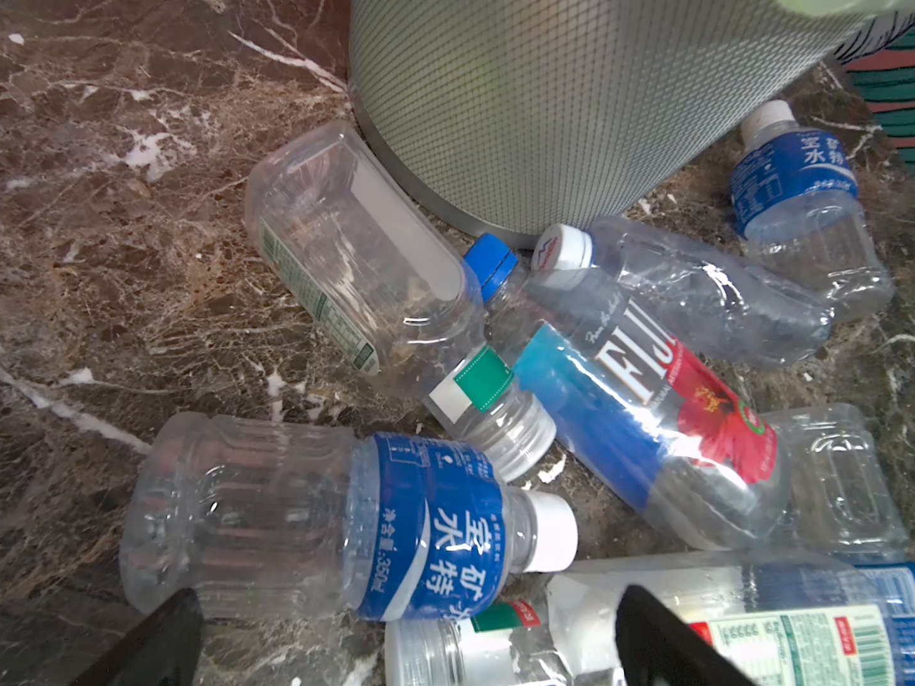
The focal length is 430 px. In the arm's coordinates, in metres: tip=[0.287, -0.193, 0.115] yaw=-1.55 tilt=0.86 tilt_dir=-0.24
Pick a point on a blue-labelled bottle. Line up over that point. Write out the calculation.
Blue-labelled bottle: pixel (298, 520)
Going straight down, the gripper lands at: (360, 588)
Gap right in the image ~ -0.022 m
Gap up in the image ~ 0.019 m
Image right, in the arm's axes = (cos(yaw), sin(yaw)) = (cos(-1.55), sin(-1.55)) = (0.021, -1.000)
Image up, in the arm's axes = (-sin(yaw), cos(yaw)) = (1.000, 0.021)
Move = gap right * image right + gap up * image up = -0.022 * (0.021, -1.000) + 0.019 * (1.000, 0.021) = (0.019, 0.022) m
Goal = tip + move = (0.287, -0.193) + (0.019, 0.022) = (0.306, -0.171) m
Distance to move = sqrt(0.019**2 + 0.022**2) = 0.029 m
Lined up already (within 0.02 m)? 0.029 >= 0.02, so no
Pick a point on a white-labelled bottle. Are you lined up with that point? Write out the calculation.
White-labelled bottle: pixel (369, 267)
Going straight down, the gripper lands at: (360, 588)
Gap right in the image ~ 0.000 m
Gap up in the image ~ 0.112 m
Image right, in the arm's axes = (cos(yaw), sin(yaw)) = (cos(-1.55), sin(-1.55)) = (0.021, -1.000)
Image up, in the arm's axes = (-sin(yaw), cos(yaw)) = (1.000, 0.021)
Move = gap right * image right + gap up * image up = 0.000 * (0.021, -1.000) + 0.112 * (1.000, 0.021) = (0.112, 0.002) m
Goal = tip + move = (0.287, -0.193) + (0.112, 0.002) = (0.399, -0.191) m
Distance to move = sqrt(0.112**2 + 0.002**2) = 0.112 m
Lined up (within 0.02 m)? 0.112 >= 0.02, so no
